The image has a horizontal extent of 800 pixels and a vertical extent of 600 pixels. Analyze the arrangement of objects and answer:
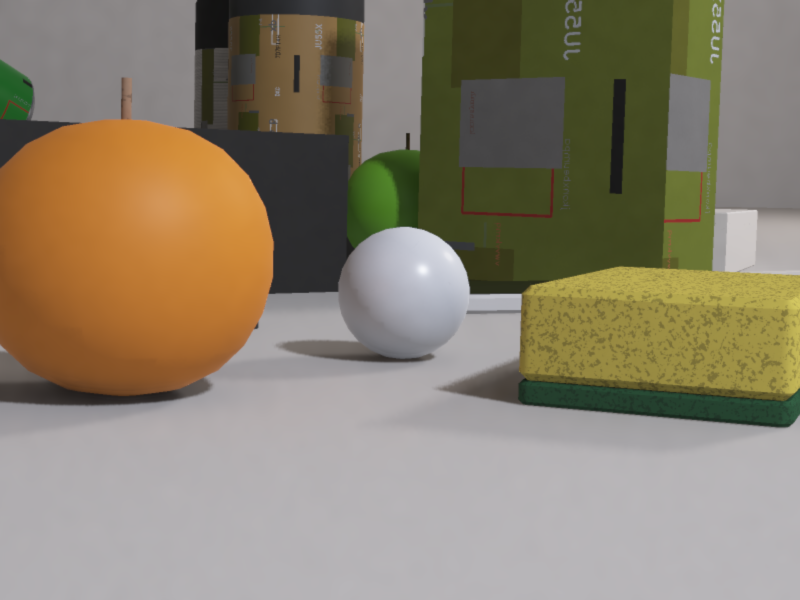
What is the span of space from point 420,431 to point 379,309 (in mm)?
103

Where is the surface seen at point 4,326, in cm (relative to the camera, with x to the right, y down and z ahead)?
(-9.0, 0.6, 30.8)

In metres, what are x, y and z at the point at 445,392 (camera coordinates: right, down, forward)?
(0.012, 0.024, 0.346)

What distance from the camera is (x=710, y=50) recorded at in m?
0.69

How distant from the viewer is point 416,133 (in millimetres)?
3797

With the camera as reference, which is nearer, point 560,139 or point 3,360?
point 3,360

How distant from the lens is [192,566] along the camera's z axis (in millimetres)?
186

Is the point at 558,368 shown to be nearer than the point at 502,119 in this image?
Yes

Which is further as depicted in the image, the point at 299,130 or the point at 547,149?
the point at 299,130

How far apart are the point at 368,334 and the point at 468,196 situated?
0.35 m

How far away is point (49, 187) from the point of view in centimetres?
29.9

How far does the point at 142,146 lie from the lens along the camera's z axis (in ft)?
1.00

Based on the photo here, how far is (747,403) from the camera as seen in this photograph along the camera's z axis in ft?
1.01

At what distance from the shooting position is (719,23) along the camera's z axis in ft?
2.30

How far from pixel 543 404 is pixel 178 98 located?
3337mm

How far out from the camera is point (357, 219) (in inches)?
31.18

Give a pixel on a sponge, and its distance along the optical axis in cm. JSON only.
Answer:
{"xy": [665, 345], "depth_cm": 31.4}

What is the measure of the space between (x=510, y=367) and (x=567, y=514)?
0.18m
